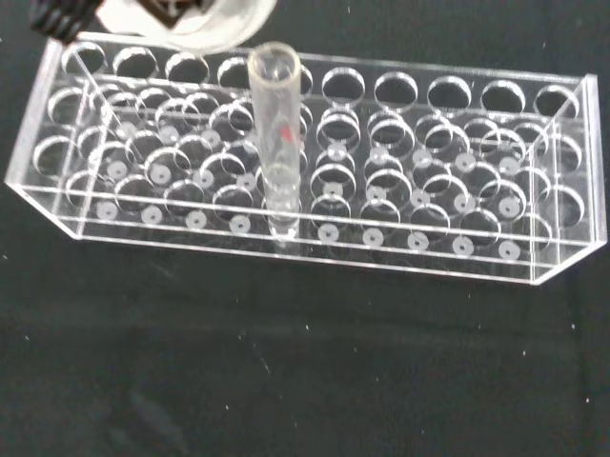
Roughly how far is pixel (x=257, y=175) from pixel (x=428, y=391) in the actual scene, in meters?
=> 0.143 meters
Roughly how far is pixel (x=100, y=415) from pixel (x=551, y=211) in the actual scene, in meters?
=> 0.242 meters
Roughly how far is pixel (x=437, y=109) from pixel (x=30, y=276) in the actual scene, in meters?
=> 0.232 meters
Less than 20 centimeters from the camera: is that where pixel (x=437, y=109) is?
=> nope
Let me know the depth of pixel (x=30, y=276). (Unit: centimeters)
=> 30.6 centimeters
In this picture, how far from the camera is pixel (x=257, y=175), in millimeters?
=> 319 millimeters
